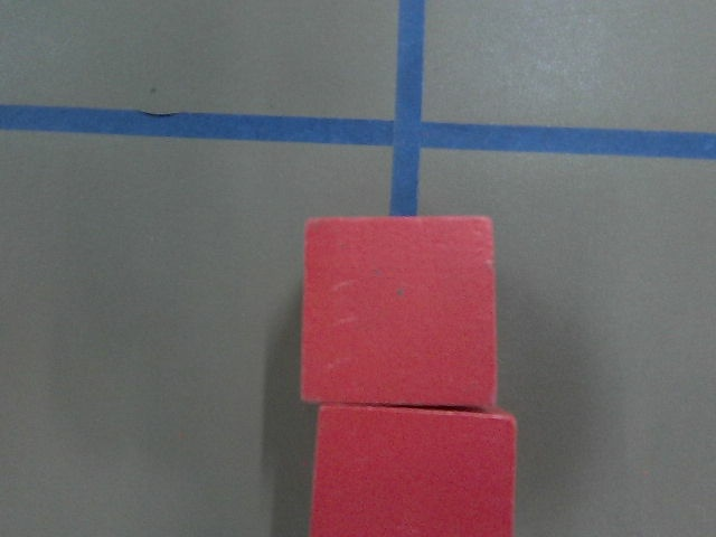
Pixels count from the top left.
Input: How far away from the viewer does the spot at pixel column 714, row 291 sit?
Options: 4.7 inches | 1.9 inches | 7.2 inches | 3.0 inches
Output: 7.2 inches
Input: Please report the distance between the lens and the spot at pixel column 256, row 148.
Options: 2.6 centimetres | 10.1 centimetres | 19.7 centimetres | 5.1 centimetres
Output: 19.7 centimetres
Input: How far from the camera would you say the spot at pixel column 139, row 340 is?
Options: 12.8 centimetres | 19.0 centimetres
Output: 19.0 centimetres
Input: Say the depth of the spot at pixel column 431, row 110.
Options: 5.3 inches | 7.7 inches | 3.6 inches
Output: 7.7 inches
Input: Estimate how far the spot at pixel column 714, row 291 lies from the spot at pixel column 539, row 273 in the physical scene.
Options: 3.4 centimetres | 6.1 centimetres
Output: 6.1 centimetres
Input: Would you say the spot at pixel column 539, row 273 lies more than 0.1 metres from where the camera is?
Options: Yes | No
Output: Yes
